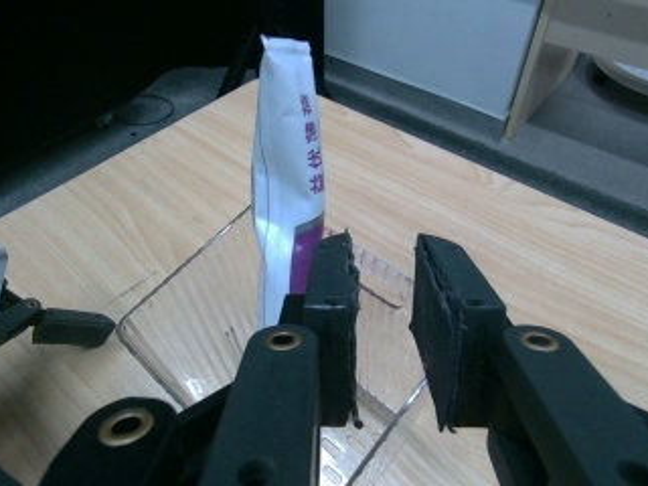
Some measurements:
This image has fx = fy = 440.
Tell me: the tube at (286, 173) or the spot at (618, 21), which is nearer the camera? the tube at (286, 173)
What's the range from the camera to the spot at (290, 272)? Looks like 192 mm.
From this vantage point, how far off is the spot at (551, 223)? Roughly 347 mm from the viewpoint.
Which one is deeper in the image, the spot at (373, 152) or the spot at (399, 114)? The spot at (399, 114) is the more distant one.
Using depth, how far is the spot at (290, 272) from the tube at (286, 173)? 44 mm or so.
Report the depth value at the spot at (82, 51). Maybe 1362 mm.
Find the distance between the spot at (1, 165) and the camera. The spot at (1, 165) sits about 1351 mm away.
